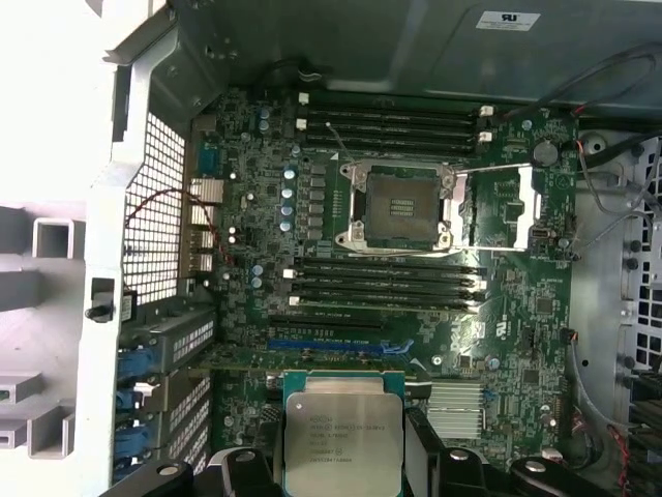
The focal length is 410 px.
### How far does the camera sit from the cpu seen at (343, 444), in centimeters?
14.3

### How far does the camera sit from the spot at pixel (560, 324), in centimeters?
33.2

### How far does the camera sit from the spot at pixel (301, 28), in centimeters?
24.6

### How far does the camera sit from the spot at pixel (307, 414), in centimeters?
14.3

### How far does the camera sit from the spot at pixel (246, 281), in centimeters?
32.8

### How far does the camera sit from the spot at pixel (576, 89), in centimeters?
30.1

